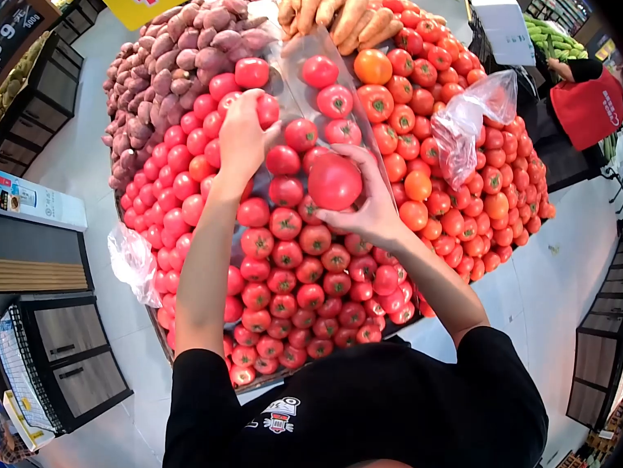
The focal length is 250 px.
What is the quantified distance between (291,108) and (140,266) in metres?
0.52

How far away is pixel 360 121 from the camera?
47.1 cm

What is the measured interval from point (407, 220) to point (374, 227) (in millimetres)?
226

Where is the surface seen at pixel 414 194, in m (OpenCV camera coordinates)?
(0.220, -0.086, 0.503)

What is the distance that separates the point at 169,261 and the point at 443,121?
29.32 inches

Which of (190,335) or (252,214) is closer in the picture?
(190,335)

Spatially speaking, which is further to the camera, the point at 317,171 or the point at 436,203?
the point at 436,203

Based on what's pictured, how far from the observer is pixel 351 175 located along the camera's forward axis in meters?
0.30

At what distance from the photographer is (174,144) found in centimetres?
53.9

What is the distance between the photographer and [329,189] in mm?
305

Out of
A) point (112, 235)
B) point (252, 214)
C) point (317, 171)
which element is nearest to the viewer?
point (317, 171)

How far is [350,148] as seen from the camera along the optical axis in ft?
0.94

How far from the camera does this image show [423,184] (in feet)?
1.61

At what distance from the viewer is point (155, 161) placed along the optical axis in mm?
564

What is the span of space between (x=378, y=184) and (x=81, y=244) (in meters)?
2.25

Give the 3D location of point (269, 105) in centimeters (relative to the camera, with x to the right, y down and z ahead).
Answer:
(-6.7, -22.0, 38.6)

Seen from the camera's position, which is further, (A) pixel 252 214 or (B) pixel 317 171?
(A) pixel 252 214

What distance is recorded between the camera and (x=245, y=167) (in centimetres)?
37.0

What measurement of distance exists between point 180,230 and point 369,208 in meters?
0.44

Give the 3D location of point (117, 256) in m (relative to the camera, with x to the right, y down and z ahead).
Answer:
(-0.563, 0.061, 0.572)

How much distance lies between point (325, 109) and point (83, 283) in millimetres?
2083

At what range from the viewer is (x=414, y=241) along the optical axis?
0.34 meters

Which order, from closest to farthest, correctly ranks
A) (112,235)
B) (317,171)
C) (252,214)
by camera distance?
(317,171) → (252,214) → (112,235)
